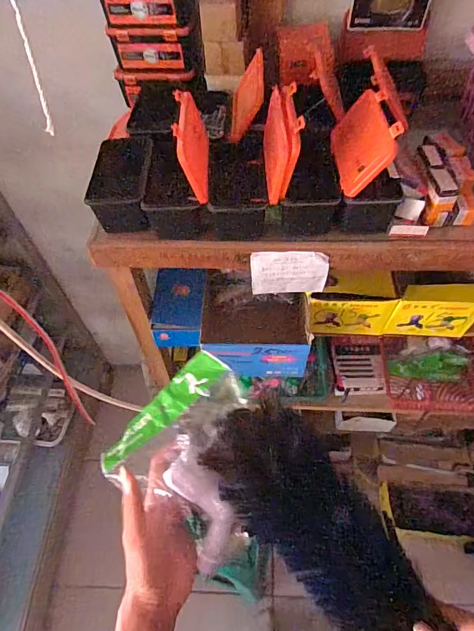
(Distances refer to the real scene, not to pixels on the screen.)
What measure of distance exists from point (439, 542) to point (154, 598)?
4.419 feet

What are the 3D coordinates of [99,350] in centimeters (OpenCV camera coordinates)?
(-56.2, 14.4, 167.0)

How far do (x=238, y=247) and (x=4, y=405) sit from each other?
3.669 feet

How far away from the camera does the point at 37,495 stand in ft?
4.453

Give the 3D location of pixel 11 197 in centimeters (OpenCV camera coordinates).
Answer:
(-59.6, -31.1, 107.8)

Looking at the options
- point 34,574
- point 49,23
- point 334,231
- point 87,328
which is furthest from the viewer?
point 87,328

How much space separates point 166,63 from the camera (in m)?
0.693

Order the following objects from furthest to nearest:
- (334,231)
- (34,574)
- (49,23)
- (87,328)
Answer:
(87,328) → (34,574) → (49,23) → (334,231)

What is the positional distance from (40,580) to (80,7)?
60.30 inches

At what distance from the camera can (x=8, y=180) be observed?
1.030m

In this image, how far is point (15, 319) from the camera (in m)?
1.211

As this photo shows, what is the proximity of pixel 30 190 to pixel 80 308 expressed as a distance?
1.750 ft

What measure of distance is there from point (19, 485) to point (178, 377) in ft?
3.936

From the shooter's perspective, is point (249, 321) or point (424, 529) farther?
point (424, 529)

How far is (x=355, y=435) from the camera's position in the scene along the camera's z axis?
1.382 meters

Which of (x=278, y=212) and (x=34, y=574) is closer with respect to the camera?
(x=278, y=212)

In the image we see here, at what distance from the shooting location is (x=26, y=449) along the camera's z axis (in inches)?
53.60

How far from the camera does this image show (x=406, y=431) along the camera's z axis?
1374 mm

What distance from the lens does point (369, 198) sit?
0.522 meters

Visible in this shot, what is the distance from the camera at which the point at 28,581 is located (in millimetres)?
1262

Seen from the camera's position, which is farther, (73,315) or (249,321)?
(73,315)

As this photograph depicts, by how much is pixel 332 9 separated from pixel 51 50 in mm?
531

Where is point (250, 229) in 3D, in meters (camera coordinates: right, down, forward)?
(0.019, -0.119, 0.568)
